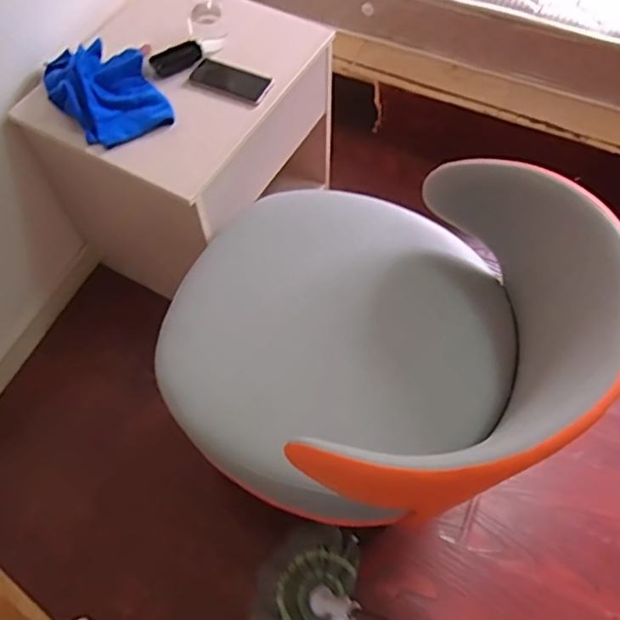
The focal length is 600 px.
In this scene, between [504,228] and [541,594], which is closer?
[504,228]

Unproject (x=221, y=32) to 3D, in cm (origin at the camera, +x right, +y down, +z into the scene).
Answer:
(-19.3, -60.4, 129.8)

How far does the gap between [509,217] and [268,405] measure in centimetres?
50.8

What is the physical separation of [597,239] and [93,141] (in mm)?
895

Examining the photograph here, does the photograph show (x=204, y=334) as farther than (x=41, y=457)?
No

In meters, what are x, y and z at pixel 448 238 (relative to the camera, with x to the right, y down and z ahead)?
(0.267, -0.138, 1.145)

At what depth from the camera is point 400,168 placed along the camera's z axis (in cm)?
186.7

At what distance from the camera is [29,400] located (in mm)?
1464

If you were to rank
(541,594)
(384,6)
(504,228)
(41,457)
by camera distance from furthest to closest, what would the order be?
1. (384,6)
2. (41,457)
3. (541,594)
4. (504,228)

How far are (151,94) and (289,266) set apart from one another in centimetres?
44.2

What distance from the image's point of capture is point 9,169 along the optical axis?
1312 millimetres

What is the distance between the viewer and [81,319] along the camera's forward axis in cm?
150.8

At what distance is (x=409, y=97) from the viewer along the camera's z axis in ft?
5.547

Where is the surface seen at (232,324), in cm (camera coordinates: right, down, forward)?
(-14.0, 2.7, 107.2)

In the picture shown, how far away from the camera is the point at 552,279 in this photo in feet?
3.156

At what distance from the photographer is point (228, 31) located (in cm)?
129.2

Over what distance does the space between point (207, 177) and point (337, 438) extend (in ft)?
1.766

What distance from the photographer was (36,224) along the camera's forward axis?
1396mm

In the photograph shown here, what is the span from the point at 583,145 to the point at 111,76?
116.6cm

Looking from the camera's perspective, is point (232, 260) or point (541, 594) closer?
point (232, 260)

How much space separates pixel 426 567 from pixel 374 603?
13.4cm

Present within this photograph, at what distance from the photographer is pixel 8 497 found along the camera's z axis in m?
1.419

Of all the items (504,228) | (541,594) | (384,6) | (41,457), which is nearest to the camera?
(504,228)
